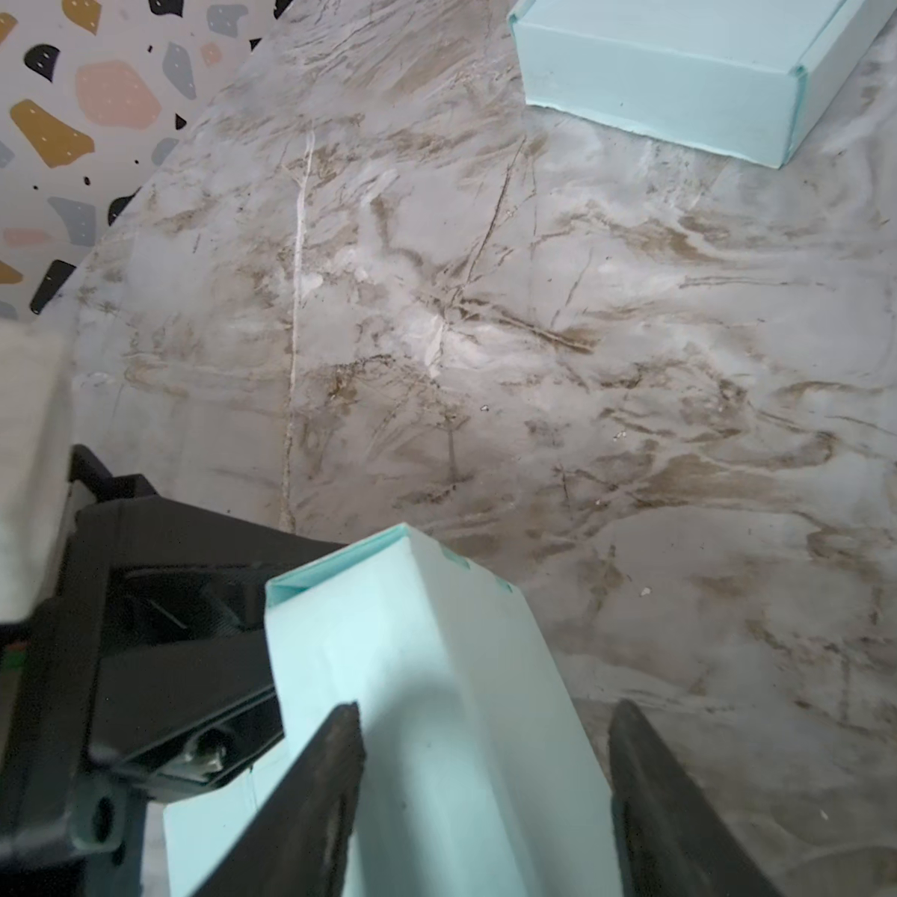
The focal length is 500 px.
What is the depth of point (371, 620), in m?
0.109
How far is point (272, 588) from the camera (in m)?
0.124
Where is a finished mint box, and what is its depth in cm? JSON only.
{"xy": [673, 62], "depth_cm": 21.6}
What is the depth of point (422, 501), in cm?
23.4
